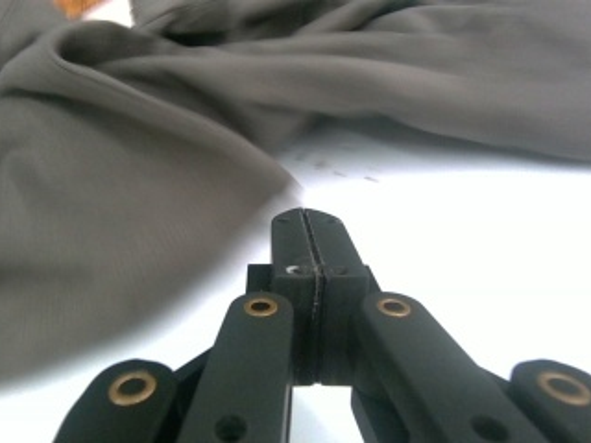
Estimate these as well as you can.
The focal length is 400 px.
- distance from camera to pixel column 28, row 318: 0.149 metres
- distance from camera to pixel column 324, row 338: 0.081 metres
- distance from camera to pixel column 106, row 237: 0.161 metres
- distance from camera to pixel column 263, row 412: 0.049 metres
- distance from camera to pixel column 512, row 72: 0.195 metres
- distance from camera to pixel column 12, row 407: 0.131 metres
